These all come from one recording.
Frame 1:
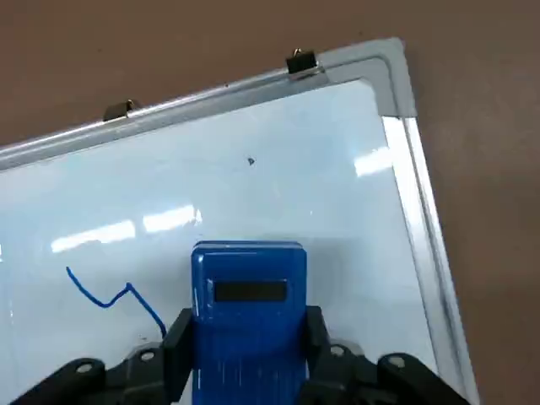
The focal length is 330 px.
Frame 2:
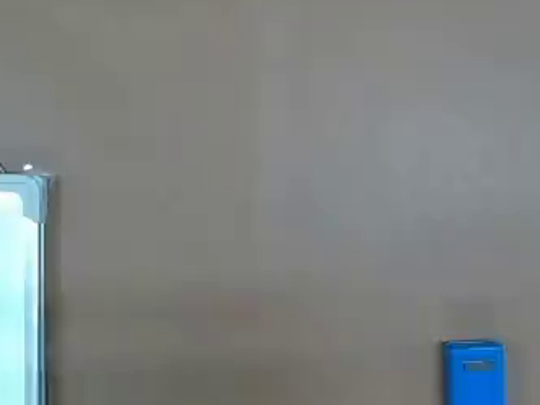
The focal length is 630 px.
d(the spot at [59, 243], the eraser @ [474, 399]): 43.2 cm
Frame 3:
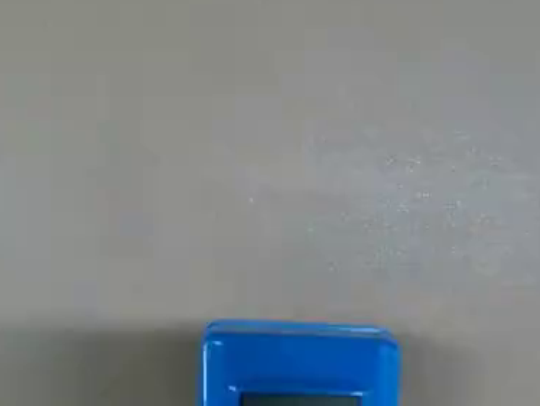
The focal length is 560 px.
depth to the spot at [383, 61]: 18.0 cm
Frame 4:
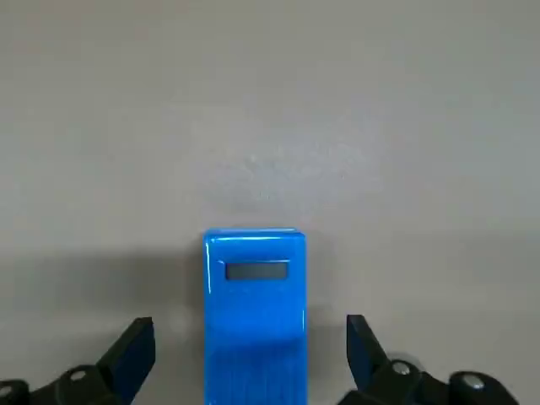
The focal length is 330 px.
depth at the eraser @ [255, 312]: 15.9 cm
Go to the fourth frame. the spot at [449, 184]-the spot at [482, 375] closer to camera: the spot at [482, 375]
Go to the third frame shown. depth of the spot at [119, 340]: 17.5 cm
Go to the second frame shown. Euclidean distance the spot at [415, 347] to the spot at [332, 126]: 23.4 cm
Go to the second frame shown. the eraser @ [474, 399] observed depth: 57.0 cm
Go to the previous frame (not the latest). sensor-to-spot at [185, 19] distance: 18.8 cm
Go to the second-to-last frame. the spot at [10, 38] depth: 19.2 cm
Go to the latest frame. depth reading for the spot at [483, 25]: 21.9 cm
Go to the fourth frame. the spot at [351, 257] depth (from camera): 20.0 cm
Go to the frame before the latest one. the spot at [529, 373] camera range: 16.1 cm
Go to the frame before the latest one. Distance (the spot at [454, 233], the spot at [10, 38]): 15.3 cm
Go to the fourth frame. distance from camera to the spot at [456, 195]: 21.0 cm
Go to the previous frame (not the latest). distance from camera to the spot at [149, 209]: 18.0 cm
